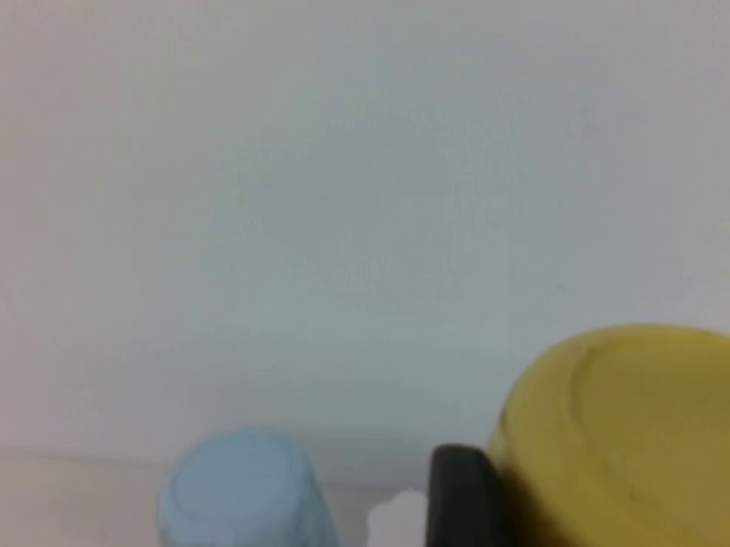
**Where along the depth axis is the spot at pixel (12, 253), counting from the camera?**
18.4 in.

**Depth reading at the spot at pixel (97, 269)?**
18.3 in.

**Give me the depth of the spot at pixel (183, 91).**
15.6 in.

